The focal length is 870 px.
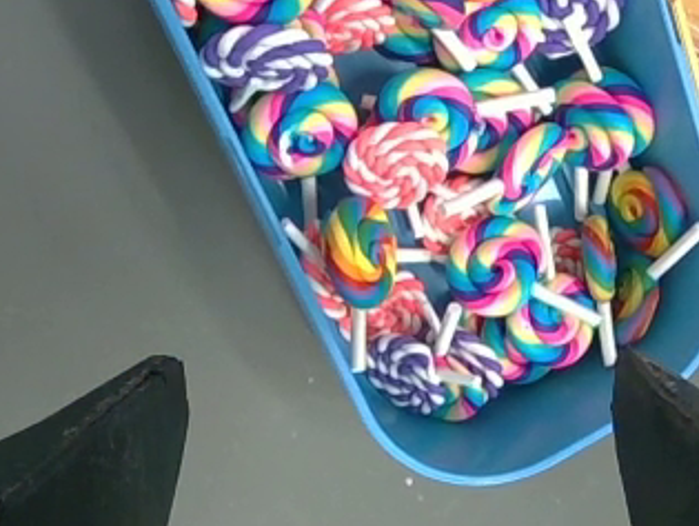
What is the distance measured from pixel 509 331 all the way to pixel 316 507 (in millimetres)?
78

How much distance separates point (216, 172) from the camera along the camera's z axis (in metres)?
0.218

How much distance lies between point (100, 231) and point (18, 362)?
0.039 m

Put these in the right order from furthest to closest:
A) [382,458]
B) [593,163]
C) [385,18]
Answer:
[382,458] > [593,163] > [385,18]

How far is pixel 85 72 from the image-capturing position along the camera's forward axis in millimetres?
204

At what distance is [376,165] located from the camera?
205 mm

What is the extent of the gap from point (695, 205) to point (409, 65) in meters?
0.080

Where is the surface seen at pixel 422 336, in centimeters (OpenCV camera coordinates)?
(2.0, 1.9, 23.0)

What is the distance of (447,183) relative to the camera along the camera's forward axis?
22.0 centimetres

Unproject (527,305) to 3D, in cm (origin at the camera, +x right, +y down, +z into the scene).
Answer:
(4.6, 1.1, 22.1)

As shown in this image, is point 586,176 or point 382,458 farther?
point 382,458

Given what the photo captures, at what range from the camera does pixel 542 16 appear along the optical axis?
0.207 metres

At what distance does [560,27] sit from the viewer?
208 mm

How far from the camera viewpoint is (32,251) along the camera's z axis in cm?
21.2

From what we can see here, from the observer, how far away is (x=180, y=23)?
0.174 metres

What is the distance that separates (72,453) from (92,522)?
11 mm

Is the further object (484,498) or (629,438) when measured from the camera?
(484,498)

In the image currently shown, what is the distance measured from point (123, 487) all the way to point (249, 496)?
13.1cm

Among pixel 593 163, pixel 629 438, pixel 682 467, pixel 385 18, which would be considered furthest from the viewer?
pixel 593 163

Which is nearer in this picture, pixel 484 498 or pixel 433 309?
pixel 433 309

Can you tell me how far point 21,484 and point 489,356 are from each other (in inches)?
5.78

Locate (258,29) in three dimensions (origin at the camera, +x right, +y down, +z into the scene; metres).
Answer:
(-0.018, -0.046, 0.172)

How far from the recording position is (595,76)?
8.29 inches
